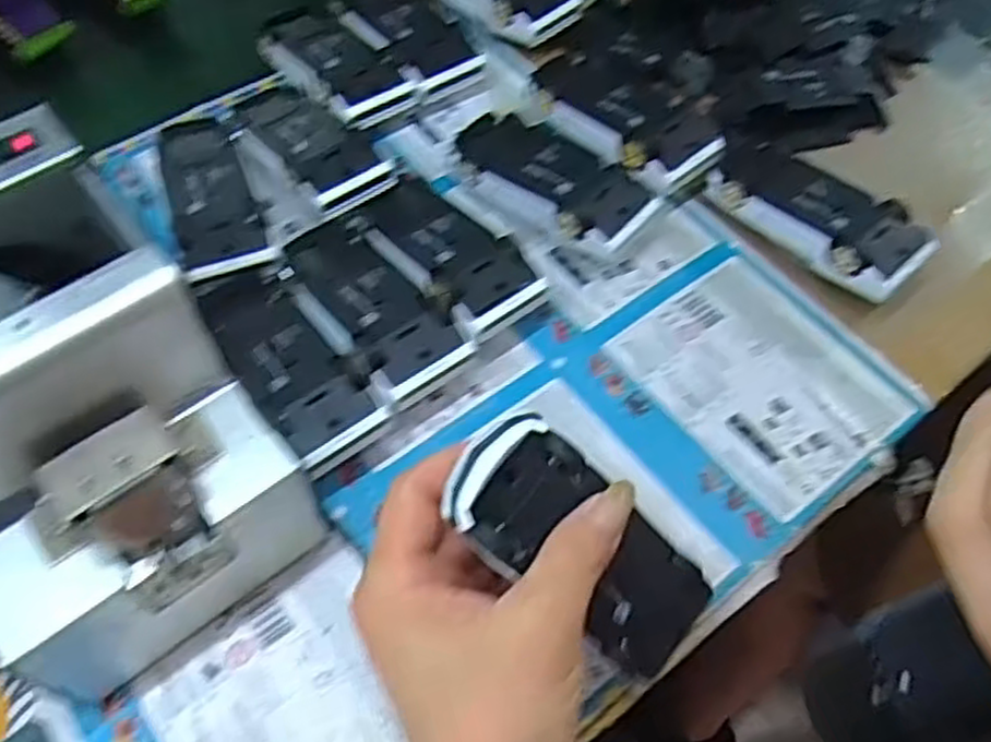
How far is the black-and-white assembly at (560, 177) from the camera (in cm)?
48.9
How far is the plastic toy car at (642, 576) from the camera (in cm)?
32.3
